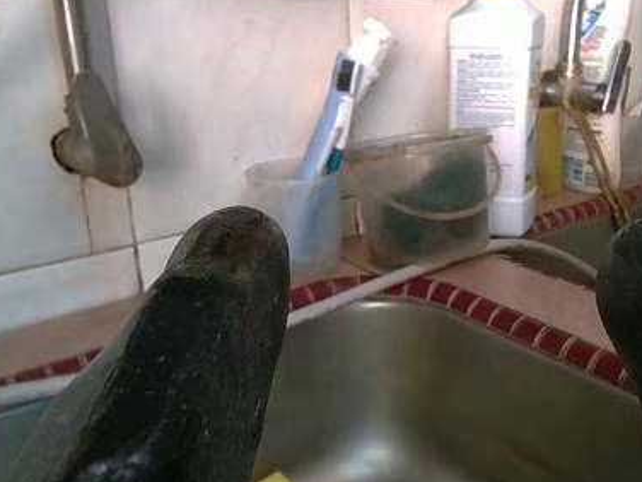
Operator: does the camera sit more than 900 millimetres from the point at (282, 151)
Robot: Nope
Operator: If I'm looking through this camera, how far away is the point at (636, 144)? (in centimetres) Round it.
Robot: 73 centimetres
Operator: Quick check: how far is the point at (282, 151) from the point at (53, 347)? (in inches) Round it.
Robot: 8 inches
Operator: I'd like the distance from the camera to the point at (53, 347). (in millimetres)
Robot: 437 millimetres
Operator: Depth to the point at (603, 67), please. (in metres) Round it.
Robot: 0.66 metres
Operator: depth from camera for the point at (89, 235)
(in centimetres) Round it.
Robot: 48 centimetres
